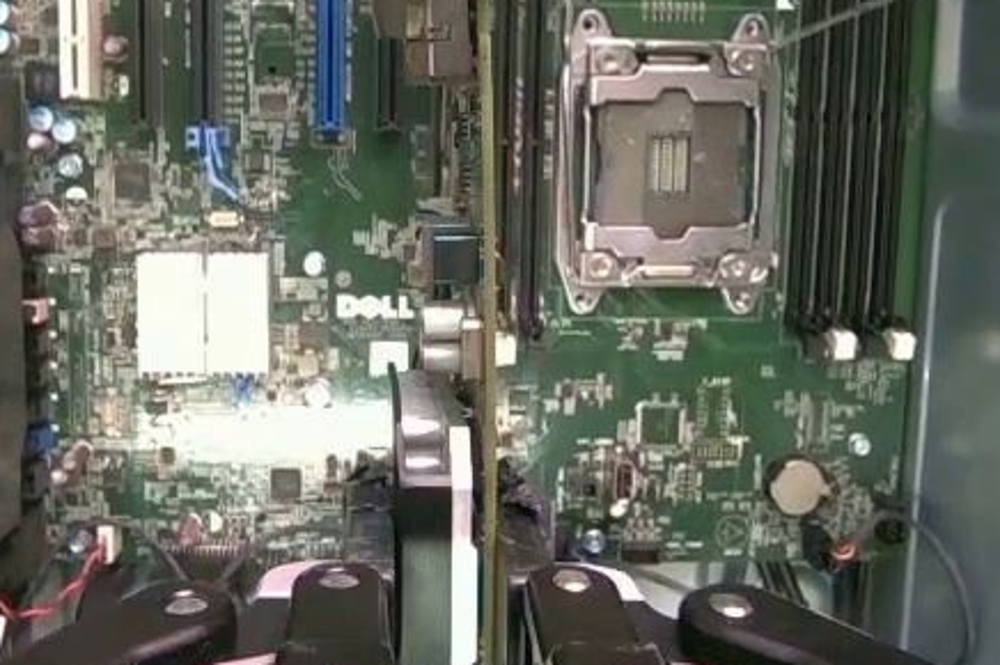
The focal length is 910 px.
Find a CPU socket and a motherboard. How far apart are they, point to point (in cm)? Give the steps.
CPU socket: pixel (663, 124), depth ≈ 30.6 cm
Motherboard: pixel (251, 232), depth ≈ 30.4 cm
Offset across the image ≈ 14.4 cm
Depth offset = 30.6 - 30.4 = 0.2 cm
Straight-line distance = √(offset across the image² + depth offset²) = √(14.4² + 0.2²) = 14.4 cm
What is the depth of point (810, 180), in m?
0.308
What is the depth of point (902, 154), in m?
0.306
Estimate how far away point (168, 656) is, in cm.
9.0
